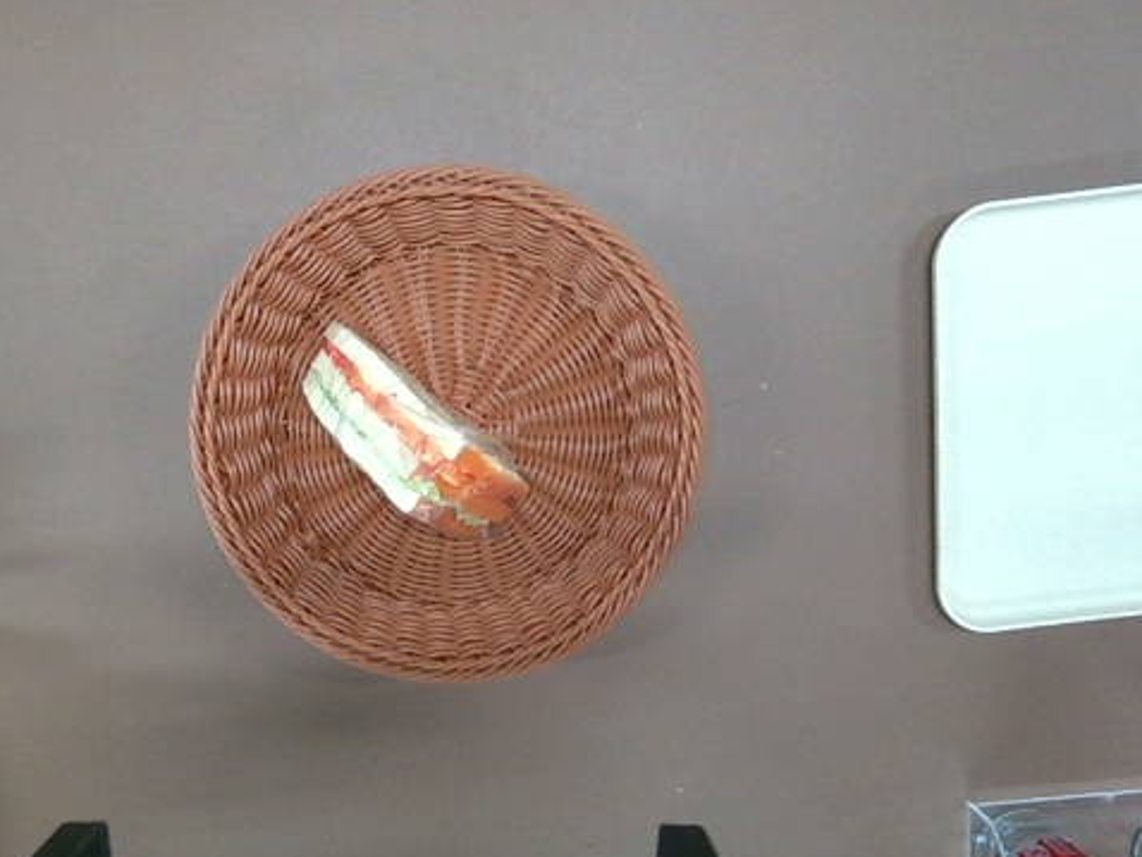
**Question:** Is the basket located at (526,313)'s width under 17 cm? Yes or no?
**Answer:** no

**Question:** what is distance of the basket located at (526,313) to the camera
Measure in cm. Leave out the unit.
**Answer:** 54.9

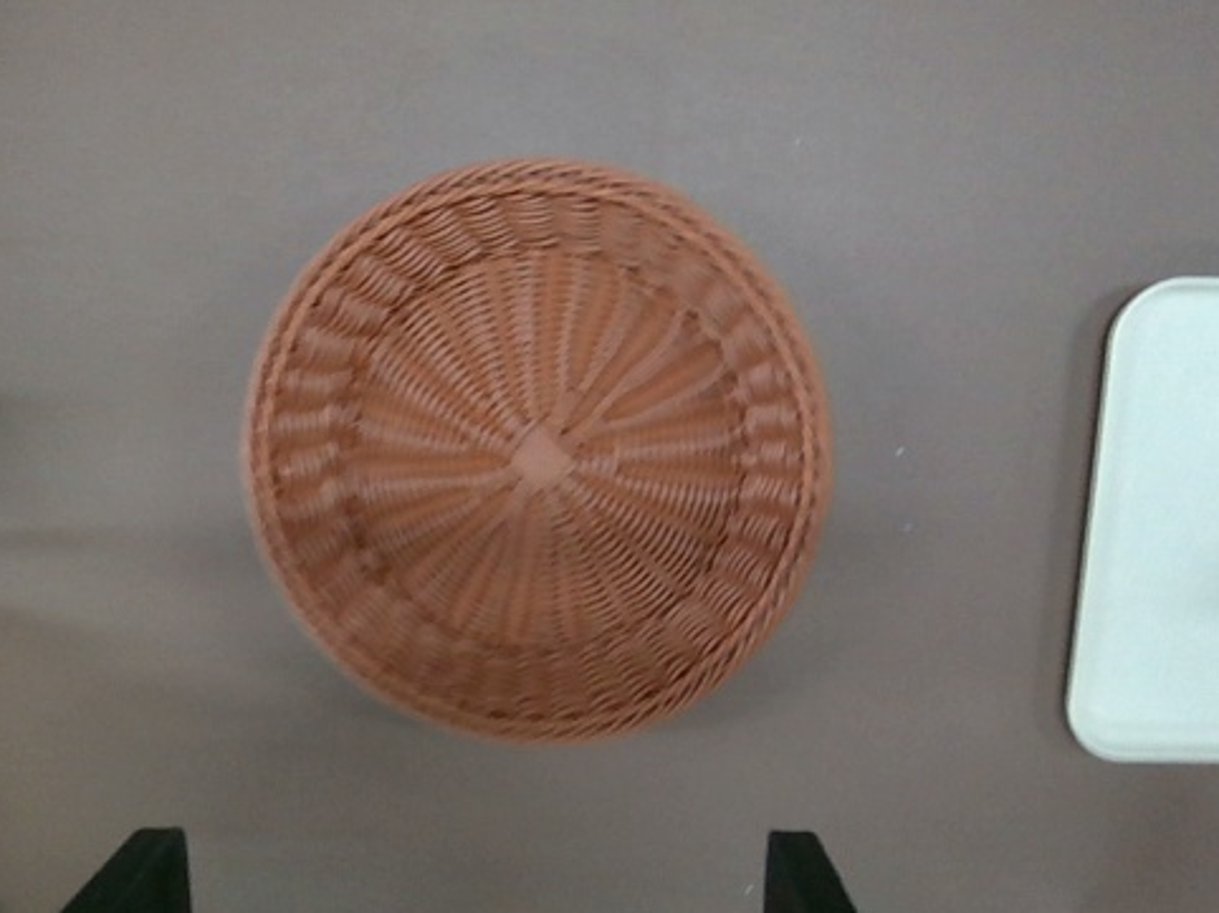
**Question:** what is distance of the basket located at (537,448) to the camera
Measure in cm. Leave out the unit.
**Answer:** 52.5

